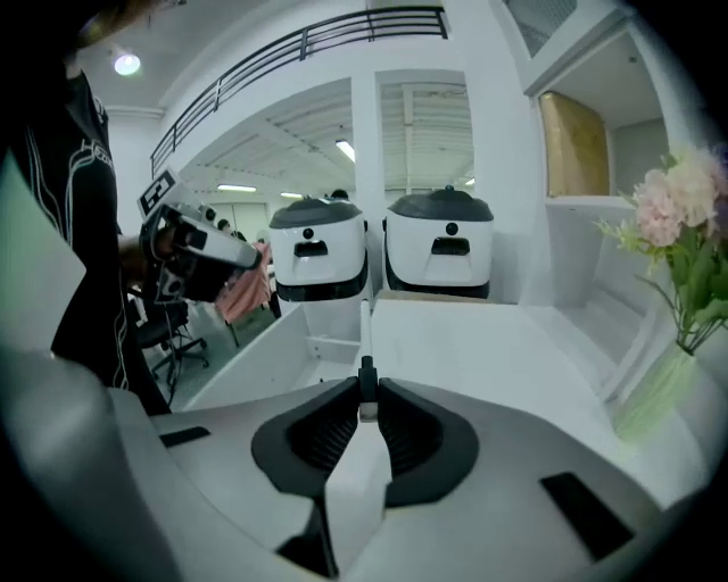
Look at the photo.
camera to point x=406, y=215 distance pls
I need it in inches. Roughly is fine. ~28 inches.
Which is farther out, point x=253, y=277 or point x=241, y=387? Point x=253, y=277.
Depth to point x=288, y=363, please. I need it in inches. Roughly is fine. ~16 inches.
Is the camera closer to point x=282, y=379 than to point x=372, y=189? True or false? True.
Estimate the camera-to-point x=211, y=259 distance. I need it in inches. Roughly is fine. ~6 inches.
